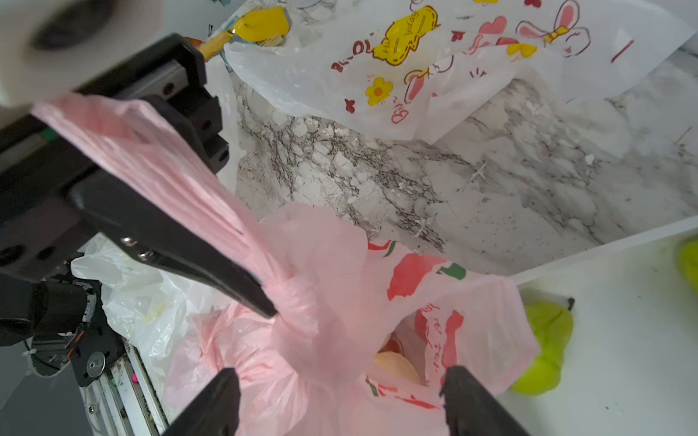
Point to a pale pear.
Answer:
[396, 365]

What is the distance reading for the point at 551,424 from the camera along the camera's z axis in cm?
27.7

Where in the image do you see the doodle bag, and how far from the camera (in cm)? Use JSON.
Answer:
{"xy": [456, 49], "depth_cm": 32.1}

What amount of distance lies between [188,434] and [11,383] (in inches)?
23.39

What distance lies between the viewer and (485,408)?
3.06 inches

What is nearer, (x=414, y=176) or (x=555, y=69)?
(x=555, y=69)

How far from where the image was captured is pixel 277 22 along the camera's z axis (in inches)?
19.30

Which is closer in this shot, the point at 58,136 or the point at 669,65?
the point at 58,136

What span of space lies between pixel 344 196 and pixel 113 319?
0.997 feet

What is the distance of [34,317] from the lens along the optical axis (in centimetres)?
33.5

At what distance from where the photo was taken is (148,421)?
35.3 cm

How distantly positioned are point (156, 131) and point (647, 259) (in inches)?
16.29

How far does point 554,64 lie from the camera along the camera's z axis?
292 millimetres

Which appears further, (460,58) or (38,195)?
(460,58)

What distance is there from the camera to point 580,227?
32.1 cm

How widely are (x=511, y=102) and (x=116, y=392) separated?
621 mm

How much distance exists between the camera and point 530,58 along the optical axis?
294 millimetres

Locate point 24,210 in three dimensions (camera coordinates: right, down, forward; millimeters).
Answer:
(-89, -2, 75)

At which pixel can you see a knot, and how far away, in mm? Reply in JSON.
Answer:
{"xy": [298, 303], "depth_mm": 103}

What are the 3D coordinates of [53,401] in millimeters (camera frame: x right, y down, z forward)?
(-409, 236, 382)
